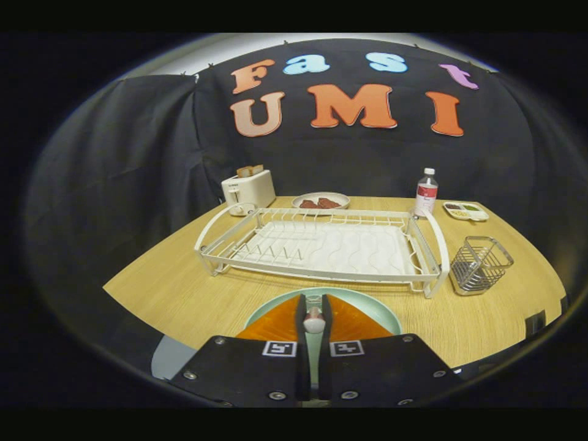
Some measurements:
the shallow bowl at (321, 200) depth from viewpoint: 70.8 cm
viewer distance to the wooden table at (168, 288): 37.3 cm
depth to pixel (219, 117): 85.9 cm
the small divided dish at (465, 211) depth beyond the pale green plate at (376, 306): 25.6 cm
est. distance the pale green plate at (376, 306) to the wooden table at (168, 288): 43.0 cm
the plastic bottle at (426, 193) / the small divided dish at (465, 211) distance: 21.8 cm
